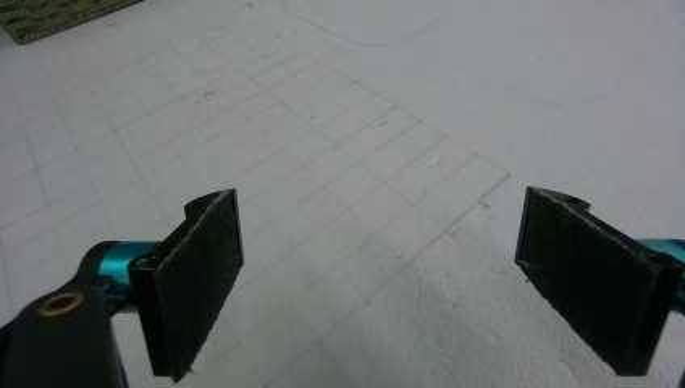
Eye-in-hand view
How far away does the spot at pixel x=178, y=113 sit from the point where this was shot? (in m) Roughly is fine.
0.23 m
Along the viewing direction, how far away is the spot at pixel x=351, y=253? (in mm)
153 mm
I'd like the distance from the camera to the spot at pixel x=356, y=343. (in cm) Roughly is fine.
13 cm
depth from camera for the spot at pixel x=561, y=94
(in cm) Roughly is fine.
21 cm
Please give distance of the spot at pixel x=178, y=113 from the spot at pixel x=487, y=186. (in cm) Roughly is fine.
20 cm
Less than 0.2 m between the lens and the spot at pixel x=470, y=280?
yes
